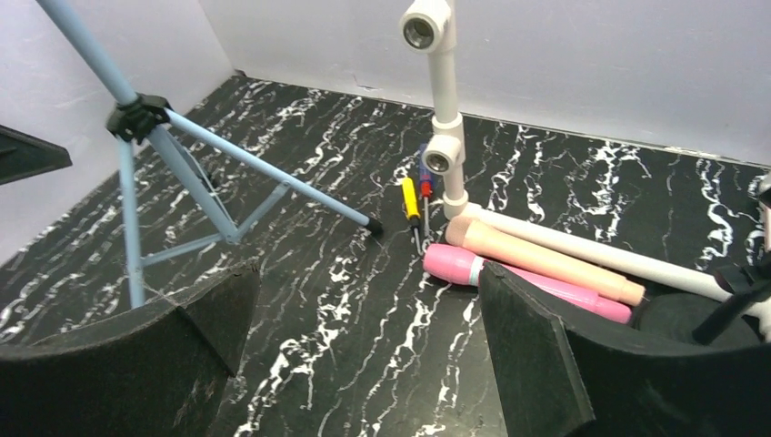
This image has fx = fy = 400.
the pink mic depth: 0.482m
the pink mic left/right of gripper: right
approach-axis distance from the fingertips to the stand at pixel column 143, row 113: 0.254m
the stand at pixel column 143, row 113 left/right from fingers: 0.231m left
